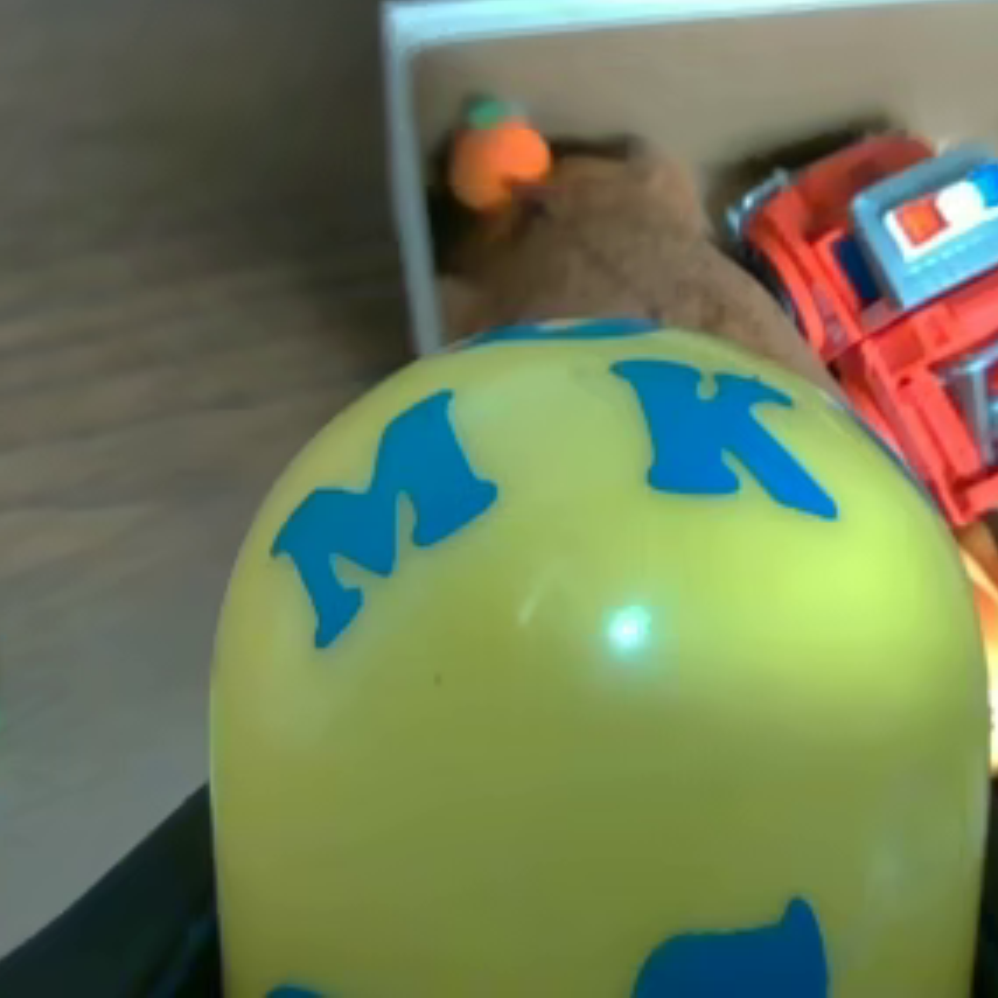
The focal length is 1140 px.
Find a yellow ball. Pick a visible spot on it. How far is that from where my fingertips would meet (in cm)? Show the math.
Where the fingertips would meet: pixel (565, 773), depth ≈ 9.5 cm
Yellow ball: pixel (604, 688), depth ≈ 5.9 cm
Forward = object depth − fingertip depth = 5.9 − 9.5 = -3.6 cm
Right of the fingertips ≈ 0.2 cm
Down from the fingertips ≈ -1.7 cm
Distance = √(forward² + right² + down²) = √((-3.6)² + 0.2² + (-1.7)²) = 4.0 cm
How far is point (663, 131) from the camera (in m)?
0.273
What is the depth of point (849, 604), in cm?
6.3
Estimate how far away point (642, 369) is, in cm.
7.2
